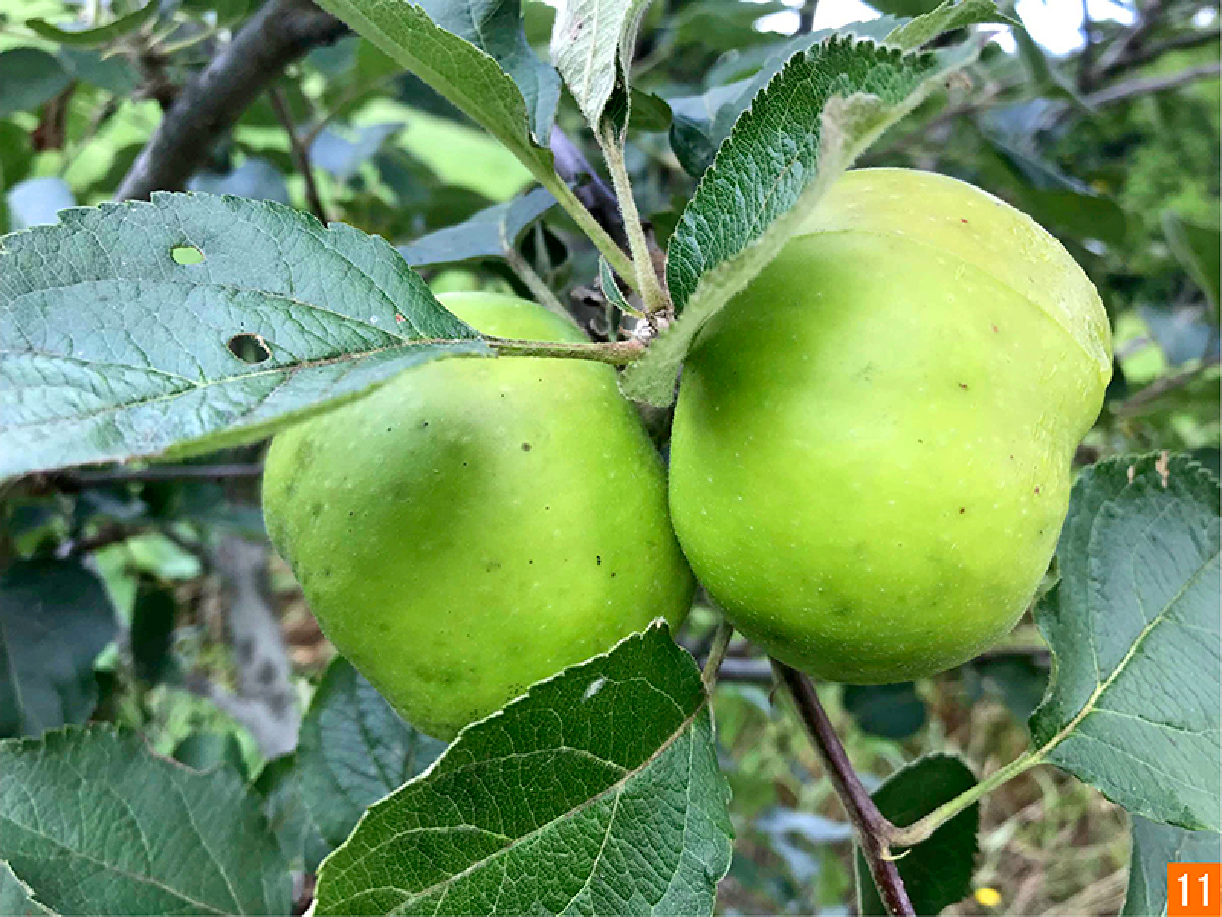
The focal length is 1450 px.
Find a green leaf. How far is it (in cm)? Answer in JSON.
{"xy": [776, 181], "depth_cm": 22.2}
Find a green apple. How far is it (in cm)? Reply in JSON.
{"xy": [886, 430], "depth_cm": 21.8}
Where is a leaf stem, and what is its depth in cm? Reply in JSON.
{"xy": [633, 230], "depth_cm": 24.2}
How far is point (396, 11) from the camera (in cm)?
23.1
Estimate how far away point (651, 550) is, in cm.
25.2
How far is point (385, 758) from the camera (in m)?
0.336
